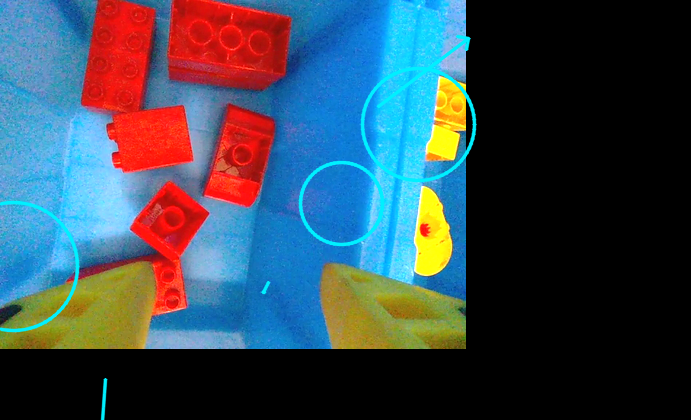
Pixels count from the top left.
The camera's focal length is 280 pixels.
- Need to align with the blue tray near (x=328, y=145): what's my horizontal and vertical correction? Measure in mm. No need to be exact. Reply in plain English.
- 39 millimetres right and 28 millimetres up, then it's aligned.
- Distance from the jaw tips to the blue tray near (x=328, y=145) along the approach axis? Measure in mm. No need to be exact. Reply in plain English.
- Still 48 millimetres.
